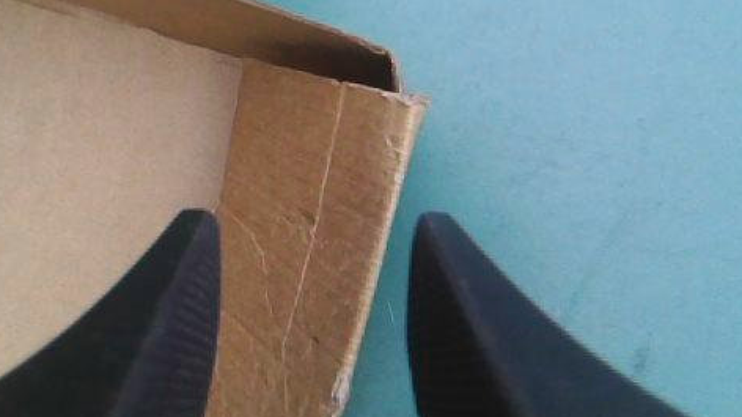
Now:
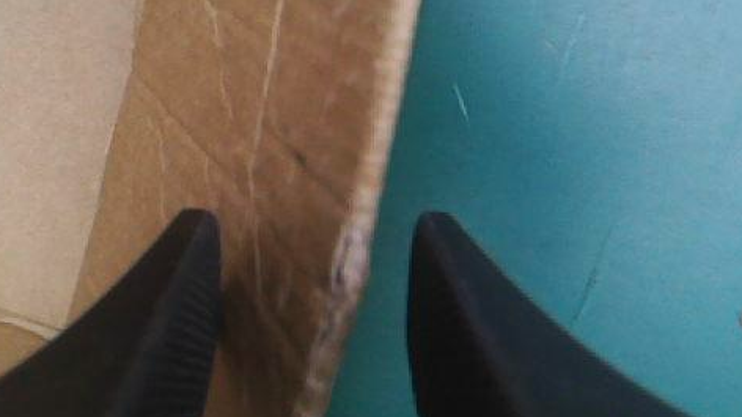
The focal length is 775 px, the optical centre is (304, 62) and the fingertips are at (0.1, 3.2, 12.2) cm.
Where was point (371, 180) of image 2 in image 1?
[353, 350]
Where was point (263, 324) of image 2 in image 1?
out of view
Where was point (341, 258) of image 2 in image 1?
[337, 388]
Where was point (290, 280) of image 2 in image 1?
[307, 402]
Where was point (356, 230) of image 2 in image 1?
[345, 374]
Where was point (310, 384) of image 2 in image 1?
out of view
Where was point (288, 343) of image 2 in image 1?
out of view
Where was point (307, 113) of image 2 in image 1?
[321, 317]
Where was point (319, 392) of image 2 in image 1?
out of view
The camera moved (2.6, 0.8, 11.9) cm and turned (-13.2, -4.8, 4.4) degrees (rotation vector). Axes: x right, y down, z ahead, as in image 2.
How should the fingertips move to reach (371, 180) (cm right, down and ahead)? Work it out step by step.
Match in image 1: (353, 350)
Lens distortion: too large to triangulate
Depth by eye ≈ 10.4 cm
Right of the camera = (x - centre x) × depth / focal length = (371 - 304) × 10.4 / 775 = 0.9 cm
Down from the camera = (y - centre y) × depth / focal length = (180 - 62) × 10.4 / 775 = 1.6 cm
From the fingertips = (right, down, depth) - fingertips = (0.9, 1.6, 10.4) - (0.1, 3.2, 12.2) = (0.8, -1.6, -1.8) cm
Between the fingers? no
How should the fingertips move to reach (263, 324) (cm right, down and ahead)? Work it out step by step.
Match in image 1: out of view, so can't triangulate
Depth by eye ≈ 12.1 cm
Right of the camera = (x - centre x) × depth / focal length = (263 - 304) × 12.1 / 775 = -0.6 cm
Down from the camera = (y - centre y) × depth / focal length = (324 - 62) × 12.1 / 775 = 4.1 cm
From the fingertips = (right, down, depth) - fingertips = (-0.6, 4.1, 12.1) - (0.1, 3.2, 12.2) = (-0.7, 0.9, -0.1) cm
Between the fingers? yes
